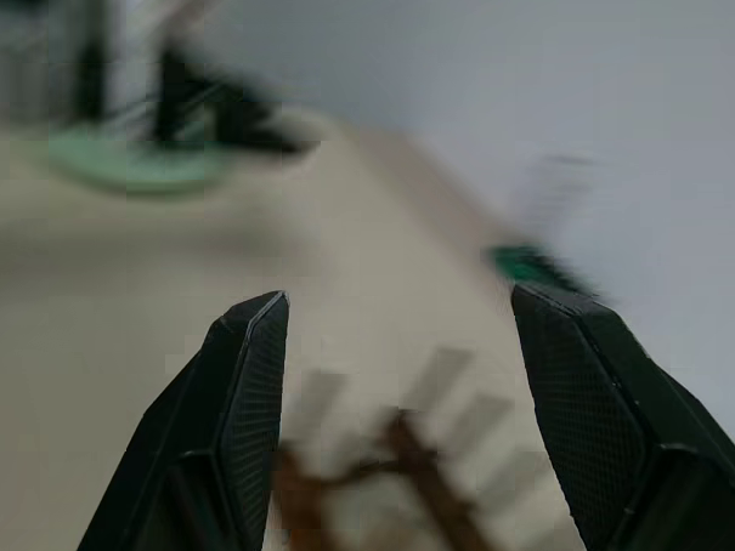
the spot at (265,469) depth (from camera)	3.1 in
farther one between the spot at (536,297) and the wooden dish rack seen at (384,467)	The wooden dish rack seen at (384,467)
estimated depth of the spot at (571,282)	25.2 in
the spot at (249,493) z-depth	2.8 in
